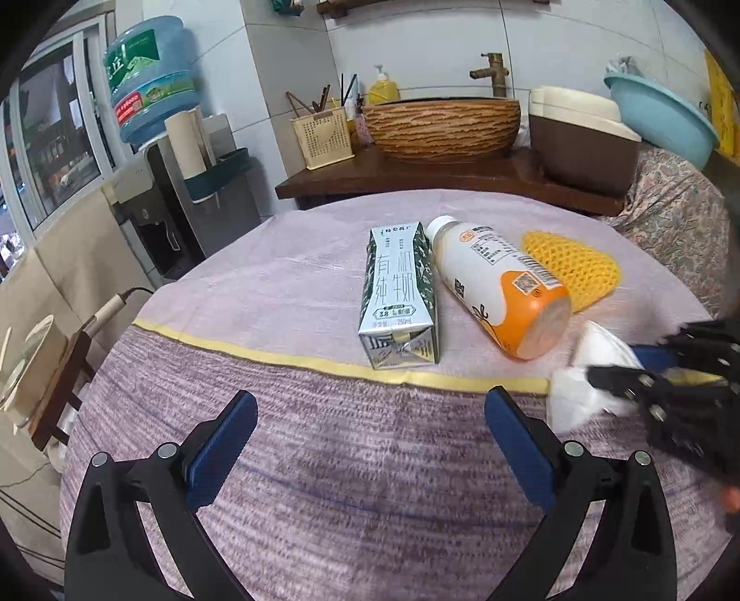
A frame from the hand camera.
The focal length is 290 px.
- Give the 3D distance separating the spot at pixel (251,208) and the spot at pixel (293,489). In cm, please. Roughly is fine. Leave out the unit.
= 81
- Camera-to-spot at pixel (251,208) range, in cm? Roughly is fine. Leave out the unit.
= 76
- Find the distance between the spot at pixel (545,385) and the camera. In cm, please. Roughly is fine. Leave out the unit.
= 16
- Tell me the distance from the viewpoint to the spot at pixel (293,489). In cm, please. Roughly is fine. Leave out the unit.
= 14
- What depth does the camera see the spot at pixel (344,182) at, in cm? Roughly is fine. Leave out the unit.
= 57
